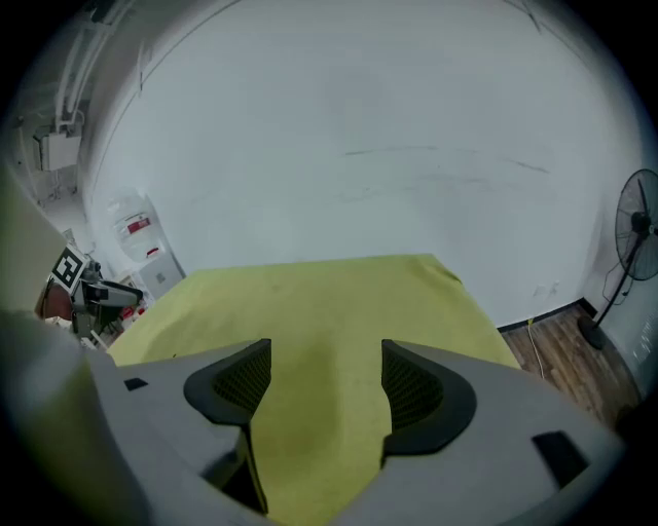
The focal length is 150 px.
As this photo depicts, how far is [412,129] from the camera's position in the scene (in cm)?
37.1

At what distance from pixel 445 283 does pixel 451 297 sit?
0.133 feet

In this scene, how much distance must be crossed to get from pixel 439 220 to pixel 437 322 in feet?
1.472

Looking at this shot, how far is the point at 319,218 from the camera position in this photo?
56.1cm

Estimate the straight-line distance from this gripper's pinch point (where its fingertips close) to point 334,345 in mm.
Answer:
121

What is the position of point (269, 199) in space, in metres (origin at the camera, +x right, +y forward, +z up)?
(-0.225, 0.556, 0.250)

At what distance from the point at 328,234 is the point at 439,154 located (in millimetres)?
490

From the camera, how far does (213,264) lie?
0.760m

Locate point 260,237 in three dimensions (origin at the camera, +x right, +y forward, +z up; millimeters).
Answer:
(-291, 635, 114)

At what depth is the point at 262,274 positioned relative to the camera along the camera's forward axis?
432mm

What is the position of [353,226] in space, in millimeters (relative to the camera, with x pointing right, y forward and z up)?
(92, 554, 138)

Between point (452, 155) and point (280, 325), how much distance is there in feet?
2.323

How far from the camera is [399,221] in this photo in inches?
20.33

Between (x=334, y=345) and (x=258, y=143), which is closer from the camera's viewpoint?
(x=334, y=345)

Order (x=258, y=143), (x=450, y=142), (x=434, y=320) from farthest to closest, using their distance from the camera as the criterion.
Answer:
(x=258, y=143) > (x=450, y=142) > (x=434, y=320)

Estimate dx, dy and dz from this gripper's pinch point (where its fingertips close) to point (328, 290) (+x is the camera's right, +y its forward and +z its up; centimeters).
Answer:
(0.8, 21.8, -0.2)

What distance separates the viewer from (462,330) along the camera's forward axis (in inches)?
6.88

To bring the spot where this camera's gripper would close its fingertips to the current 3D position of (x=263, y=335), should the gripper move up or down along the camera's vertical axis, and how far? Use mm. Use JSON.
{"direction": "down", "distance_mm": 70}

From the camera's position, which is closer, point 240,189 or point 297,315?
point 297,315

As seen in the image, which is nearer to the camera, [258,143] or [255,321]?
[255,321]

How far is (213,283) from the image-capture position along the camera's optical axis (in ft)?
1.421

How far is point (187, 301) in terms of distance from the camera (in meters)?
0.366

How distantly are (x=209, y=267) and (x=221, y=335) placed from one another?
0.726 m

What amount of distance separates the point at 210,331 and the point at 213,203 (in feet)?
1.979

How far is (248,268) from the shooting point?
481 millimetres

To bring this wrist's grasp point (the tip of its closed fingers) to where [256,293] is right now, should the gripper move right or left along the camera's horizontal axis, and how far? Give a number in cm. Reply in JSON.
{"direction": "left", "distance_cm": 16.9}

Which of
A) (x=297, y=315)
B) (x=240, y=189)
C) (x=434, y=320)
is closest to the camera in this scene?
(x=434, y=320)
